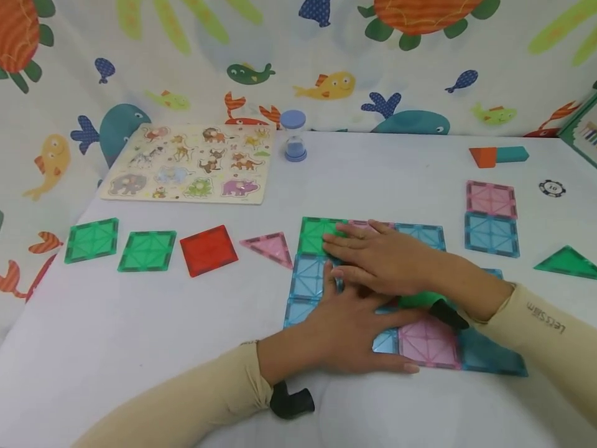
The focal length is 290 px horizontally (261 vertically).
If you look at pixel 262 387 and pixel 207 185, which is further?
pixel 207 185

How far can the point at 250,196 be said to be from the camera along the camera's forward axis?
51.6 cm

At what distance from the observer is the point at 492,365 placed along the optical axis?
1.152 ft

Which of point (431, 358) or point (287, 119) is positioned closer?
point (431, 358)

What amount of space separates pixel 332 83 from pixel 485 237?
38.0 centimetres

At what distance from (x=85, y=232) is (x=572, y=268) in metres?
0.761

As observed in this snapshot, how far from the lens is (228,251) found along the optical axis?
460 millimetres

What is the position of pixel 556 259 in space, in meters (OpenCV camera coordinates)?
(0.379, 0.059, 0.418)

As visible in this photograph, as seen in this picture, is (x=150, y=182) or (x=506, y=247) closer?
(x=506, y=247)

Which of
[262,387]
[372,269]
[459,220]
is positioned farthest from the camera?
[459,220]

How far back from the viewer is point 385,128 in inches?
22.97

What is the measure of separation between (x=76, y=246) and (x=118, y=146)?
244 millimetres

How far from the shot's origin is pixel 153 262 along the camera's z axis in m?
0.458

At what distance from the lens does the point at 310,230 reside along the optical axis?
1.559 feet

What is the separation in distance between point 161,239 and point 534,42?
0.654 meters

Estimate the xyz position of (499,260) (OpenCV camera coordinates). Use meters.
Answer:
(0.299, 0.060, 0.426)

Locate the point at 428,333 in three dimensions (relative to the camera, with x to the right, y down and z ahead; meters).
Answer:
(0.171, 0.160, 0.378)

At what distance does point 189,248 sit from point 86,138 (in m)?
0.306

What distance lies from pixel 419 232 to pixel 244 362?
0.326 meters

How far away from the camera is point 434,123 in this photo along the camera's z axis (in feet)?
1.863

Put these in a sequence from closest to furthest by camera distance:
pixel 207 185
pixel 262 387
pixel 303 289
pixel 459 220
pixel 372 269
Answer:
pixel 262 387 < pixel 372 269 < pixel 303 289 < pixel 459 220 < pixel 207 185

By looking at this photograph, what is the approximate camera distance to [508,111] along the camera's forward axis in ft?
1.694

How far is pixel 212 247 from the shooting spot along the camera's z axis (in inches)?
18.26
